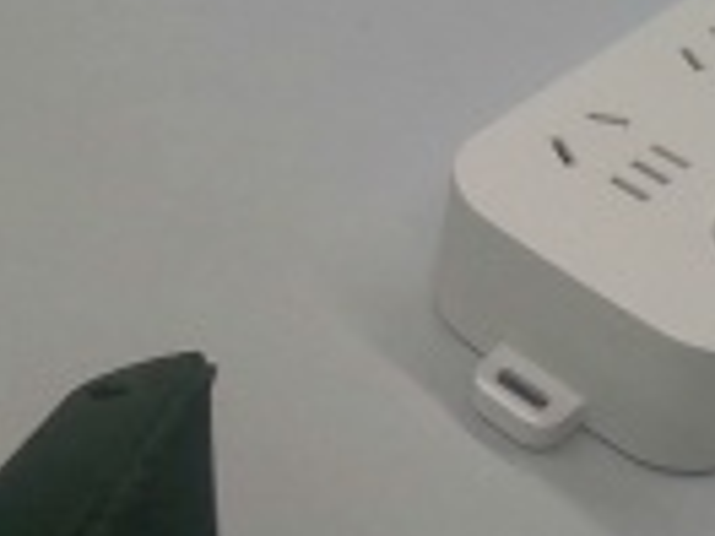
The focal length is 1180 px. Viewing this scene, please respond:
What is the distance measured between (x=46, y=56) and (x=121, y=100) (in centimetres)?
2.3

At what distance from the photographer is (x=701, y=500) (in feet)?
0.631

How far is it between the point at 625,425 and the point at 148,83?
13.4 cm

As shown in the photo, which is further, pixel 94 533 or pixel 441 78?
pixel 441 78

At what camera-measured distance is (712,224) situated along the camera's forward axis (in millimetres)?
194

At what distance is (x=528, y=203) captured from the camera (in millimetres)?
196

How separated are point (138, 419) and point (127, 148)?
0.167 metres

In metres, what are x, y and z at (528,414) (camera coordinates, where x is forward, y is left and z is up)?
(0.193, -0.029, -0.024)

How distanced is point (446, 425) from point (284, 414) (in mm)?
28

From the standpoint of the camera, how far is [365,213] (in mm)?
239

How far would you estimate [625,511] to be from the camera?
0.625 feet

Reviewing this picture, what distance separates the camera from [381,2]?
0.293 metres

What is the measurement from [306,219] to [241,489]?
66 millimetres

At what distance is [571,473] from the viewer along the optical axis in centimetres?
19.5

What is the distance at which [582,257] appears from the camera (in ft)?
0.614

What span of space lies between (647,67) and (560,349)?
0.210 feet

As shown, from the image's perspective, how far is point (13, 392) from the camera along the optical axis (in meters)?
0.203

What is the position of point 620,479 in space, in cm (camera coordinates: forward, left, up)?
(19.5, -4.5, -3.6)

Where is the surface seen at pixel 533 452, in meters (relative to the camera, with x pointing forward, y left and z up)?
(0.198, -0.030, -0.032)
